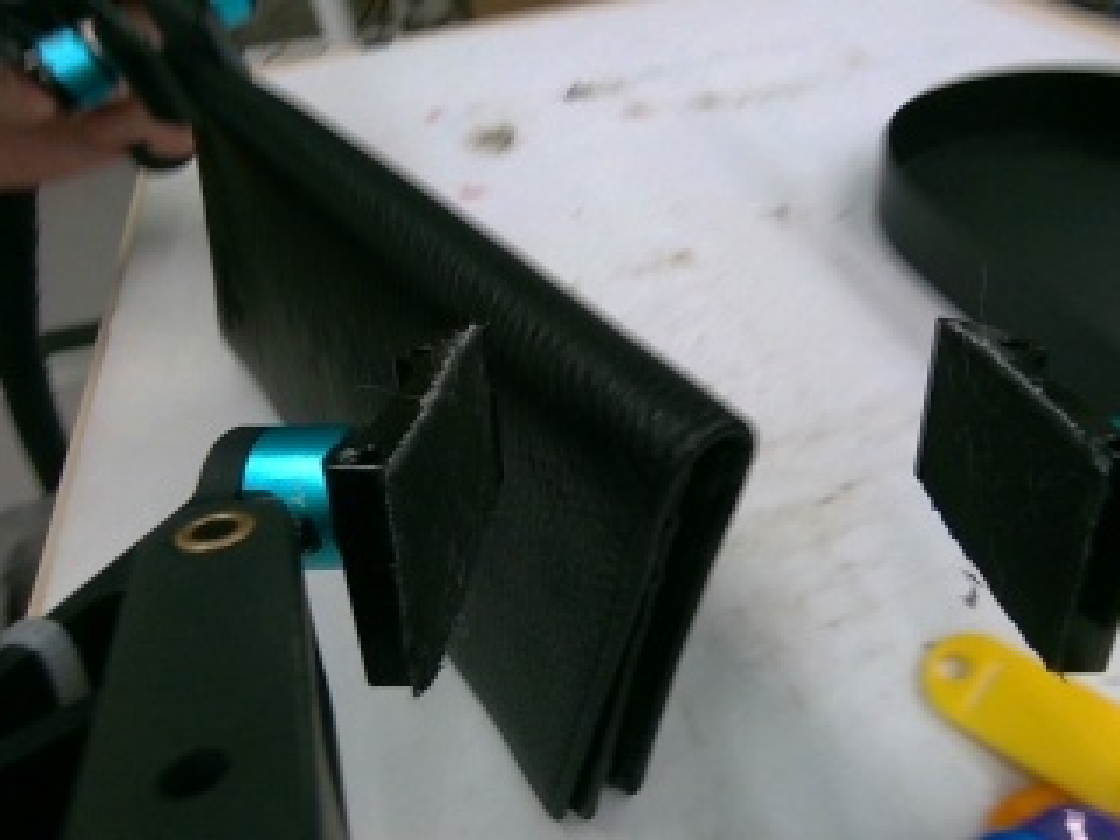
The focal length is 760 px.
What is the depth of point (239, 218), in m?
0.20
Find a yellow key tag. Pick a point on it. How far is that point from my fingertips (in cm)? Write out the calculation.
Where the fingertips would meet: pixel (710, 477), depth: about 11.2 cm
Yellow key tag: pixel (1086, 743), depth: about 14.3 cm
Ahead = object depth - fingertip depth = 14.3 - 11.2 = 3.1 cm
Right of the fingertips: about 7.4 cm
Down from the fingertips: about 5.3 cm
Straight-line distance = sqrt(ahead^2 + right^2 + down^2) = sqrt(3.1^2 + 7.4^2 + 5.3^2) = 9.6 cm
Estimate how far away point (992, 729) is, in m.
0.15
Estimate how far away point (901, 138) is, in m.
0.31
